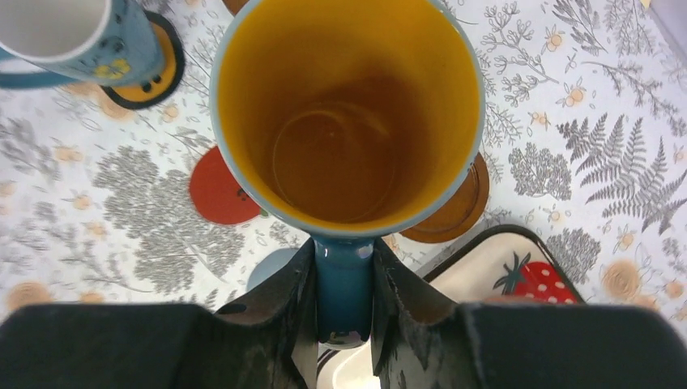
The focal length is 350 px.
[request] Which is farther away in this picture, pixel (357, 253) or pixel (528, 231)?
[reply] Pixel (528, 231).
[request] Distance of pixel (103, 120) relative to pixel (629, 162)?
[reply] About 51 centimeters.
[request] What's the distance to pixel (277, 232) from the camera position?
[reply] About 33 centimeters.
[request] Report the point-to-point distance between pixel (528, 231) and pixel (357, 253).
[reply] About 27 centimeters.
